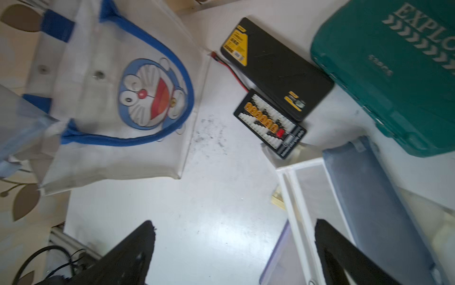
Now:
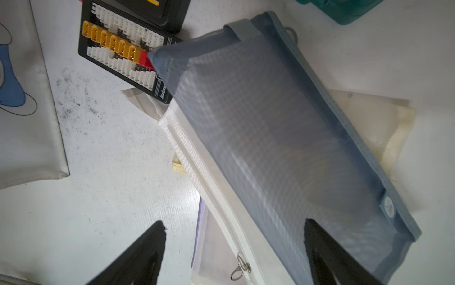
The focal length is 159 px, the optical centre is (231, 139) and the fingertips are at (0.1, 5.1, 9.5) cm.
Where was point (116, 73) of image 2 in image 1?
[253, 132]
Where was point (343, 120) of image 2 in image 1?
[407, 209]
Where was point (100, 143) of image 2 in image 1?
[216, 165]
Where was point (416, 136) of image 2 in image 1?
out of view
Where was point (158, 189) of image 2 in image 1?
[249, 211]
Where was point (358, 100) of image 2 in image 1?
[416, 199]
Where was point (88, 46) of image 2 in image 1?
[241, 112]
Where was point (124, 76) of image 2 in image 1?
[259, 135]
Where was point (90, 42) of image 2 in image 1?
[244, 111]
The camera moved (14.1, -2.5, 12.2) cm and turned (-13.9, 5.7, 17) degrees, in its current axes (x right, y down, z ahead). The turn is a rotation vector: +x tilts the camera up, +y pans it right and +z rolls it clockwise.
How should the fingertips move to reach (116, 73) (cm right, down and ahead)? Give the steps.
Same point in image 1: (253, 132)
Lens distortion: small
Without the rotation = (253, 132) rotated by (13.9, -5.7, -17) degrees = (229, 89)
Shift in x = 229 − 116 = 113 px
Pixels from centre = 229 − 231 = -2 px
Depth = (focal length × move right − pixels from centre × move ahead) ÷ shift = (159 × 14.1 − (-2) × 12.2) ÷ 113 = (2241.9 − (-24.4)) ÷ 113 = 2266.3 ÷ 113 = 20.1 cm
Right of the camera ≈ -14.6 cm
Down from the camera ≈ -7.7 cm
From the fingertips = (right, down, depth) − fingertips = (-14.6, -7.7, 20.1) − (0.1, 5.1, 9.5) = (-14.7, -12.8, 10.6) cm
Between the fingers? no
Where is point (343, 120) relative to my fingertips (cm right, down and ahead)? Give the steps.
Same point in image 1: (407, 209)
Lens distortion: small
Without the rotation = (407, 209) rotated by (13.9, -5.7, -17) degrees = (376, 119)
Shift in x = 376 − 343 = 33 px
Pixels from centre = 376 − 231 = 145 px
Depth = (focal length × move right − pixels from centre × move ahead) ÷ shift = (159 × 14.1 − 145 × 12.2) ÷ 33 = (2241.9 − 1769) ÷ 33 = 472.9 ÷ 33 = 14.3 cm
Right of the camera = (x − centre x) × depth ÷ focal length = (343 − 231) × 14.3 ÷ 159 = 10.1 cm
Down from the camera = (y − centre y) × depth ÷ focal length = (120 − 139) × 14.3 ÷ 159 = -1.7 cm
From the fingertips = (right, down, depth) − fingertips = (10.1, -1.7, 14.3) − (0.1, 5.1, 9.5) = (10.0, -6.8, 4.8) cm
Between the fingers? no
